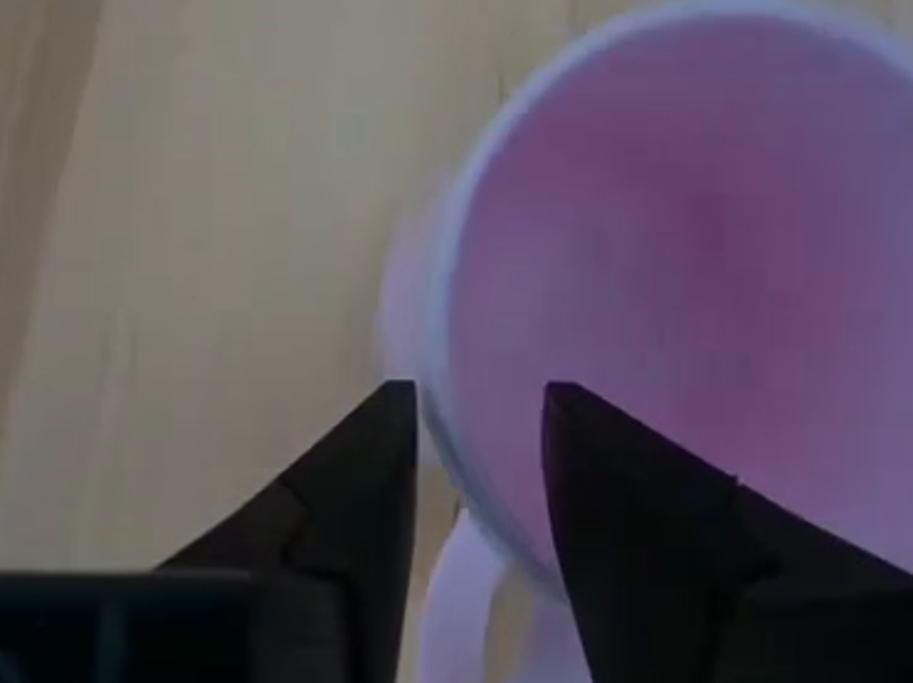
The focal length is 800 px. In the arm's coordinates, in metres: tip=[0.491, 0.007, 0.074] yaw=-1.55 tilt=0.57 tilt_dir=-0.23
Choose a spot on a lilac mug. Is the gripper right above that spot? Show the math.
Lilac mug: pixel (862, 346)
Spot straight below the gripper: (408, 438)
Gap right in the picture ≈ 0.064 m
Gap up in the picture ≈ 0.013 m
Picture right, in the arm's axes = (cos(yaw), sin(yaw)) = (cos(-1.55), sin(-1.55)) = (0.021, -1.000)
Picture up, in the arm's axes = (-sin(yaw), cos(yaw)) = (1.000, 0.021)
Move = gap right · picture right + gap up · picture up = 0.064 · (0.021, -1.000) + 0.013 · (1.000, 0.021) = (0.014, -0.064) m
Goal = tip + move = (0.491, 0.007) + (0.014, -0.064) = (0.505, -0.057) m
Distance to move = √(0.014² + (-0.064)²) = 0.066 m
Lined up (within 0.02 m)? 0.066 ≥ 0.02, so no
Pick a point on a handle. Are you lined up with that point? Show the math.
Handle: pixel (549, 671)
Spot straight below the gripper: (408, 438)
Gap right in the picture ≈ 0.034 m
Gap up in the picture ≈ -0.054 m
Picture right, in the arm's axes = (cos(yaw), sin(yaw)) = (cos(-1.55), sin(-1.55)) = (0.021, -1.000)
Picture up, in the arm's axes = (-sin(yaw), cos(yaw)) = (1.000, 0.021)
Move = gap right · picture right + gap up · picture up = 0.034 · (0.021, -1.000) + (-0.054) · (1.000, 0.021) = (-0.053, -0.035) m
Goal = tip + move = (0.491, 0.007) + (-0.053, -0.035) = (0.438, -0.028) m
Distance to move = √((-0.053)² + (-0.035)²) = 0.064 m
Lined up (within 0.02 m)? 0.064 ≥ 0.02, so no
